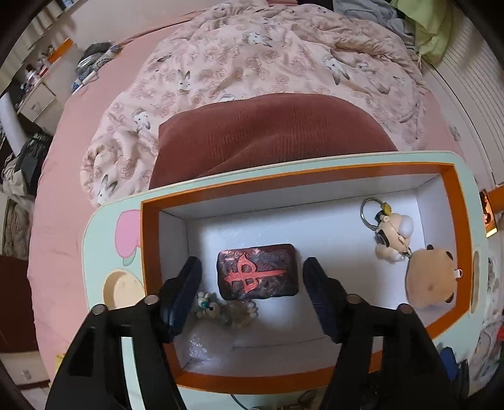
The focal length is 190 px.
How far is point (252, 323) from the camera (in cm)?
14.7
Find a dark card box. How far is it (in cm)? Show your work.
Pixel: (240, 268)
Edges: (217, 277), (296, 269)
Size in pixels = √((296 - 217)² + (277 - 269)²) = 79 px
True size ≈ 5.6 cm
Depth = focal length · true size / size in pixels = 190 · 5.6 / 79 = 13.5 cm
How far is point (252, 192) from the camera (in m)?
0.118
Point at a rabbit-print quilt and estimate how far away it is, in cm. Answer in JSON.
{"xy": [244, 49], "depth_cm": 31.1}
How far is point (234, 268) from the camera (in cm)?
13.0
